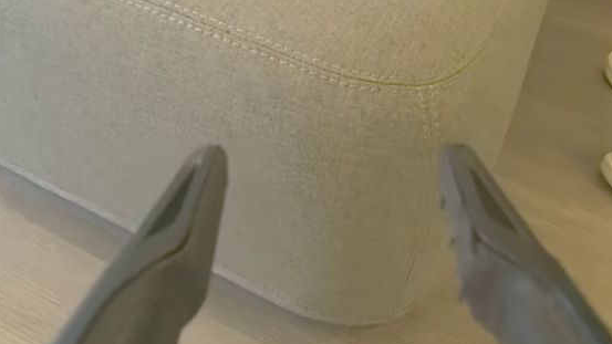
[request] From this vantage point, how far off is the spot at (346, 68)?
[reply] Looks like 32.3 centimeters.
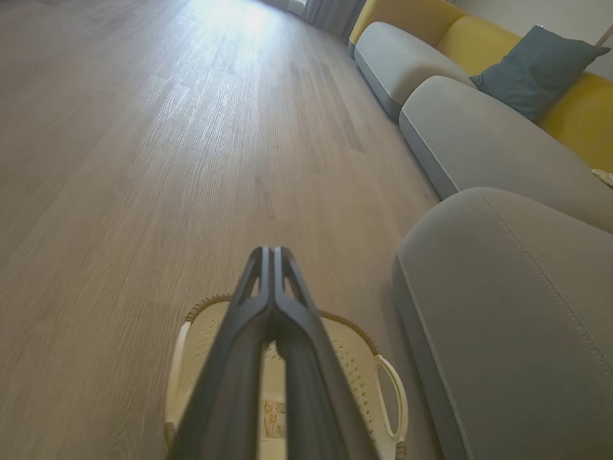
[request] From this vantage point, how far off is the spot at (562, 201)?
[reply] Looks like 90.9 centimeters.
